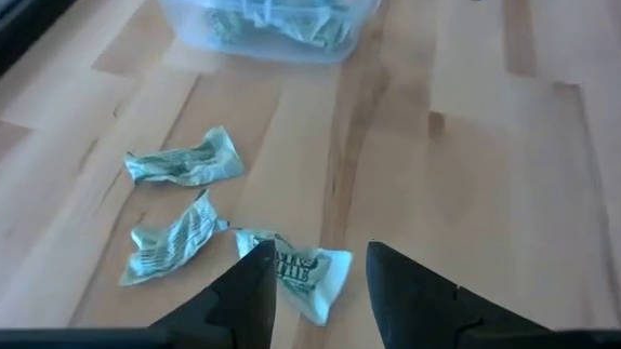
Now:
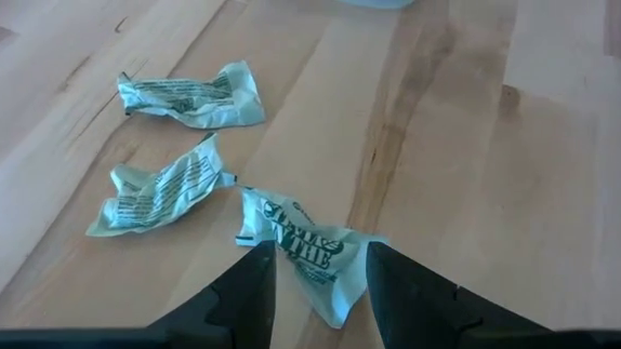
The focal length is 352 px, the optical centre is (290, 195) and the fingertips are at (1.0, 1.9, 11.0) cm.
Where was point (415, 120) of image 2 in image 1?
[364, 151]
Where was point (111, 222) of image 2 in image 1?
[138, 271]
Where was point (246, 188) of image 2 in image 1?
[237, 229]
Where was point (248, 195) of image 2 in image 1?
[239, 234]
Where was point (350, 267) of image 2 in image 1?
[326, 277]
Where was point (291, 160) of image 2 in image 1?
[269, 200]
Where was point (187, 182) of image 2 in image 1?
[192, 231]
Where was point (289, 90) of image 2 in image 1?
[261, 143]
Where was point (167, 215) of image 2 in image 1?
[179, 259]
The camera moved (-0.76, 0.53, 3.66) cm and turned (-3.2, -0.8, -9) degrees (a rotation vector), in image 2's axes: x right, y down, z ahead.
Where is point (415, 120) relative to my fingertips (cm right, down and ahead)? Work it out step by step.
Match in image 1: (364, 151)
Lens distortion: small
With the camera's turn undone = (364, 151) rotated by (3.2, 0.8, 9) degrees = (377, 143)
Parallax in x = 377 - 415 = -38 px
Pixels from centre = 377 - 290 = 87 px
Depth = (focal length * move right - pixels from centre * move ahead) / parallax = (352 * (-0.76) - 87 * 3.66) / (-38) = (-267.52 - 318.42) / (-38) = -585.94 / (-38) = 15.4 cm
Right of the camera = (x - centre x) * depth / focal length = (415 - 290) * 15.4 / 352 = 5.5 cm
Down from the camera = (y - centre y) * depth / focal length = (120 - 195) * 15.4 / 352 = -3.3 cm
Offset = (right, down, depth) - fingertips = (5.5, -3.3, 15.4) - (1.0, 1.9, 11.0) = (4.5, -5.2, 4.4) cm
If I closed now, would that point be between the fingertips? no
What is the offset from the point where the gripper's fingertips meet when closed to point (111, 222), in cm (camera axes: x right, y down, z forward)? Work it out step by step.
Match in image 1: (138, 271)
Lens distortion: small
With the camera's turn undone = (138, 271) rotated by (3.2, 0.8, 9) degrees = (137, 226)
Parallax in x = 137 - 111 = 26 px
Pixels from centre = 137 - 290 = -153 px
Depth = (focal length * move right - pixels from centre * move ahead) / parallax = (352 * (-0.76) - (-153) * 3.66) / 26 = (-267.52 - (-559.98)) / 26 = 292.46 / 26 = 11.2 cm
Right of the camera = (x - centre x) * depth / focal length = (111 - 290) * 11.2 / 352 = -5.7 cm
Down from the camera = (y - centre y) * depth / focal length = (222 - 195) * 11.2 / 352 = 0.9 cm
Offset = (right, down, depth) - fingertips = (-5.7, 0.9, 11.2) - (1.0, 1.9, 11.0) = (-6.7, -1.0, 0.2) cm
If I closed now, would that point be between the fingertips? no
